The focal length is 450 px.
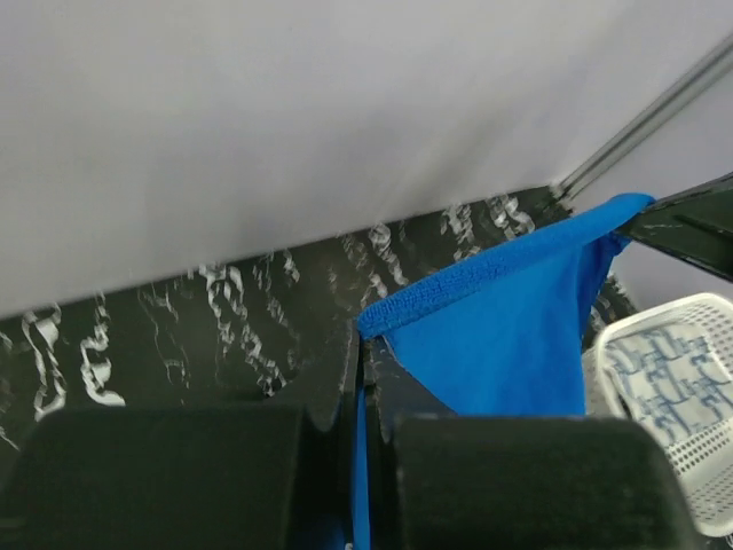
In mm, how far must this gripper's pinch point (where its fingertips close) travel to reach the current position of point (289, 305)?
362

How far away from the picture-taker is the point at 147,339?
0.430 metres

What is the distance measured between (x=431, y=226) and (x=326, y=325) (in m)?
0.226

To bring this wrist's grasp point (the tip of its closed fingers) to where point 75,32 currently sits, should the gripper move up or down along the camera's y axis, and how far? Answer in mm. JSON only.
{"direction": "up", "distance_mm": 141}

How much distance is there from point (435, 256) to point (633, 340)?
0.965 ft

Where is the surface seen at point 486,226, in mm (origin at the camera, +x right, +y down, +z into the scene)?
(178, -80, 674)

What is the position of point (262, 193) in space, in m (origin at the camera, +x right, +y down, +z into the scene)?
(-0.099, -0.081, 0.419)

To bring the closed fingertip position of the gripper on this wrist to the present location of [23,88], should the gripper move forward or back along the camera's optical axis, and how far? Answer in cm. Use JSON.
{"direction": "forward", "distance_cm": 8.2}

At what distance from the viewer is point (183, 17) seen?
0.236 meters

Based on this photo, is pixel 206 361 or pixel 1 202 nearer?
pixel 1 202

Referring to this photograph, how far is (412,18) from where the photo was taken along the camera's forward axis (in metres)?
0.311

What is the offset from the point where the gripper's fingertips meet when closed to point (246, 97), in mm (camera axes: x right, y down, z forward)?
(-82, -144, 157)

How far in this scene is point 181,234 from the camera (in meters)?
0.417

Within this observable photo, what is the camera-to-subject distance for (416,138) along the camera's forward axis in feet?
1.501

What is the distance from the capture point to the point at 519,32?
0.379m

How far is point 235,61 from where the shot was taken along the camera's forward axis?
276 mm

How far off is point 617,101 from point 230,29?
22.00 inches

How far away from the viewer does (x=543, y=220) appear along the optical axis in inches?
28.77

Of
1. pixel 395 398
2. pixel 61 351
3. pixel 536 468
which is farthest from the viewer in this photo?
pixel 61 351

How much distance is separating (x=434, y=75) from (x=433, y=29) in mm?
52

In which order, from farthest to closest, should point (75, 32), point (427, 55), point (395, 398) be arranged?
point (427, 55), point (75, 32), point (395, 398)

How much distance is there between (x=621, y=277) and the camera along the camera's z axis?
0.734 m

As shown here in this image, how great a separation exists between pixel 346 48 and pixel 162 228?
222 millimetres

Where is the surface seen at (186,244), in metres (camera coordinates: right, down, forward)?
(-0.178, -0.034, 0.435)

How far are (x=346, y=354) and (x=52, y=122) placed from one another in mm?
254

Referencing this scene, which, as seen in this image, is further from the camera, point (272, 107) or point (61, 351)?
point (61, 351)
